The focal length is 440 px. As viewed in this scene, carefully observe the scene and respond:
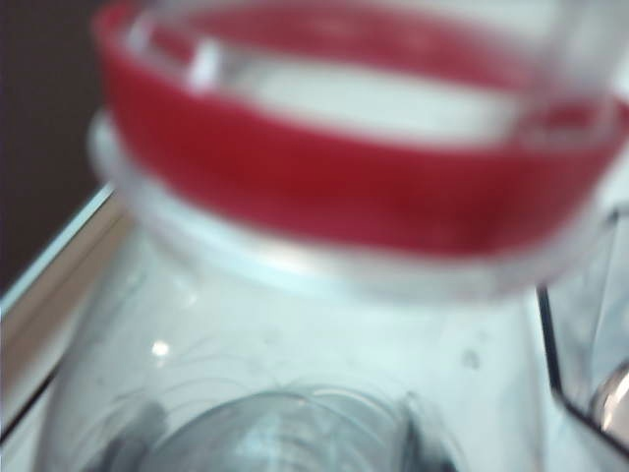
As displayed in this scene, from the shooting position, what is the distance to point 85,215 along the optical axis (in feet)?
1.56

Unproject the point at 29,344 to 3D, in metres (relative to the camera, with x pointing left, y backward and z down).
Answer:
(0.264, -0.403, 0.097)

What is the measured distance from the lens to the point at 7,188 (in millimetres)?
395

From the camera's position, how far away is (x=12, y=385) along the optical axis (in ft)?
1.25

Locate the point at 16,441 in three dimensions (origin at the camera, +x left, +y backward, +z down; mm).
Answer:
(235, -341, 156)

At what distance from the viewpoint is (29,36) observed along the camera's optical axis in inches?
14.36

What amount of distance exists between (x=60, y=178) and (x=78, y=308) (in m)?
0.13

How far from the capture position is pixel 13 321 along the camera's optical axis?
17.28 inches

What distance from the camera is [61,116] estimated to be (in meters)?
0.41

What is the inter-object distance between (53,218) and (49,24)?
175 mm

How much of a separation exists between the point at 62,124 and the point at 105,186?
3.07 inches

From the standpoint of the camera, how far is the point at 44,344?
0.39 metres

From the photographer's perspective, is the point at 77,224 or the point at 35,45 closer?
the point at 35,45

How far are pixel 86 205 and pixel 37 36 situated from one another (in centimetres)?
16.4

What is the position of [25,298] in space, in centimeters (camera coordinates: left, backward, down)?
(30.0, -45.2, 6.2)

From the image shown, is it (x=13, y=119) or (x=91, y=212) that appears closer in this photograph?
(x=13, y=119)

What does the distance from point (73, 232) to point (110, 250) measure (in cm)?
7.5

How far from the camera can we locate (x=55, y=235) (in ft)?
1.47

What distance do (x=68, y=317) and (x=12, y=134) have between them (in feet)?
0.54

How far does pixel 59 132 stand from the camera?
1.344 feet

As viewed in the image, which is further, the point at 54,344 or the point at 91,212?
the point at 91,212
